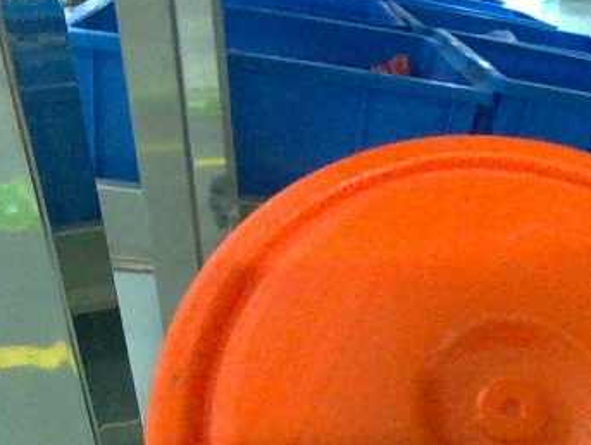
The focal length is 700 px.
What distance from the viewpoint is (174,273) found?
2.413 feet

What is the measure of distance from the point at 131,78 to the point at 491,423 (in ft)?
2.05

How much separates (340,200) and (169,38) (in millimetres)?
598

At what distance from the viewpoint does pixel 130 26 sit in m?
0.63

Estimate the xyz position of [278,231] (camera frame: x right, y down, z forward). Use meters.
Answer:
(-0.002, 0.001, 0.072)

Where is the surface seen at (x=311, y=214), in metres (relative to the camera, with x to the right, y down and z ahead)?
(0.002, -0.001, 0.071)

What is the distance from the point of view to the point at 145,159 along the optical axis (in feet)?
2.24

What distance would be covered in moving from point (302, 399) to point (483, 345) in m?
0.02

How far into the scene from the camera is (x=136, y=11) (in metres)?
0.63

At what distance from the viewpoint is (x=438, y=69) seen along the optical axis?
981mm

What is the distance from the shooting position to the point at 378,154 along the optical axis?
7.2cm

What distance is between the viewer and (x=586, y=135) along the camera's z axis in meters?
0.84

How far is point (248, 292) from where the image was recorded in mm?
71

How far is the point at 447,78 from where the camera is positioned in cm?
94.4

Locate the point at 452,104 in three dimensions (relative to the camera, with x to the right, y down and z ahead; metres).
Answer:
(0.179, -0.134, 0.801)
